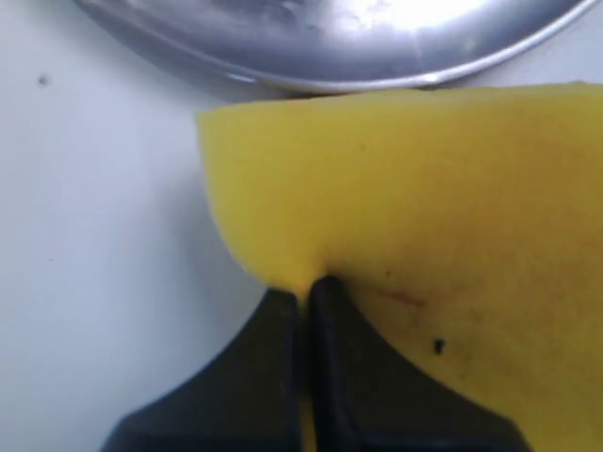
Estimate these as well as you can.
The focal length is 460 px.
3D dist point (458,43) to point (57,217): 144 millimetres
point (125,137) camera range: 154 millimetres
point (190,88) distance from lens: 153 millimetres
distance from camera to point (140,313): 158 millimetres
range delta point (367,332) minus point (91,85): -65 millimetres
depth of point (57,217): 155 millimetres
